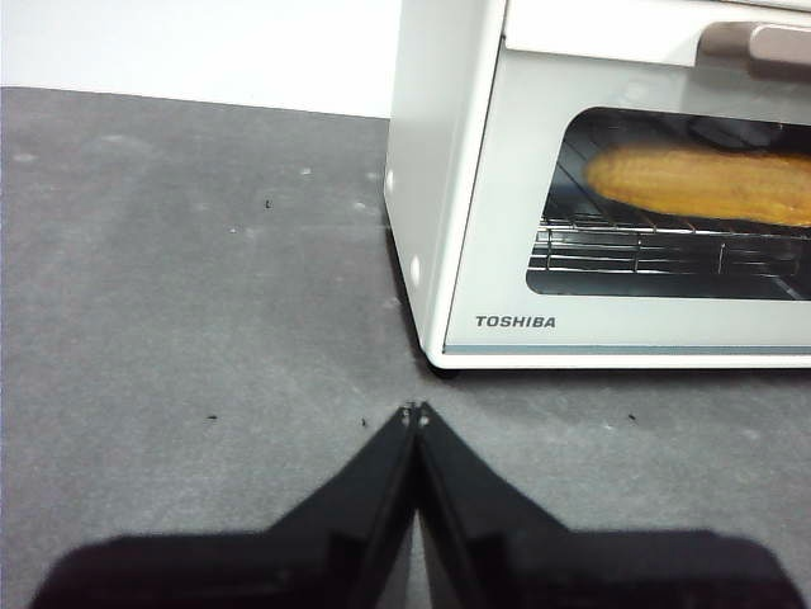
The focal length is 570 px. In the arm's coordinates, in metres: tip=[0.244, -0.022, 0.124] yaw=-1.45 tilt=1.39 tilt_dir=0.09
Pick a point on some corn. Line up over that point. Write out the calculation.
Corn: at (703, 183)
Spot straight below the gripper: below the picture
Offset right in the picture ≈ 0.125 m
Offset up in the picture ≈ 0.155 m
Picture right, in the arm's axes = (cos(yaw), sin(yaw)) = (cos(-1.45), sin(-1.45)) = (0.121, -0.993)
Picture up, in the arm's axes = (-sin(yaw), cos(yaw)) = (0.993, 0.121)
Move = offset right * picture right + offset up * picture up = 0.125 * (0.121, -0.993) + 0.155 * (0.993, 0.121) = (0.169, -0.105) m
Goal = tip + move = (0.244, -0.022) + (0.169, -0.105) = (0.413, -0.127) m
Distance to move = sqrt(0.169^2 + (-0.105)^2) = 0.199 m
Lined up before the move (within 0.02 m)? 0.199 >= 0.02, so no
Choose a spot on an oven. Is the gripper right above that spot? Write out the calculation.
Oven: at (469, 164)
Spot straight below the gripper: below the picture
Offset right in the picture ≈ 0.018 m
Offset up in the picture ≈ 0.135 m
Picture right, in the arm's axes = (cos(yaw), sin(yaw)) = (cos(-1.45), sin(-1.45)) = (0.121, -0.993)
Picture up, in the arm's axes = (-sin(yaw), cos(yaw)) = (0.993, 0.121)
Move = offset right * picture right + offset up * picture up = 0.018 * (0.121, -0.993) + 0.135 * (0.993, 0.121) = (0.136, -0.002) m
Goal = tip + move = (0.244, -0.022) + (0.136, -0.002) = (0.380, -0.024) m
Distance to move = sqrt(0.136^2 + (-0.002)^2) = 0.136 m
Lined up (within 0.02 m)? 0.136 >= 0.02, so no
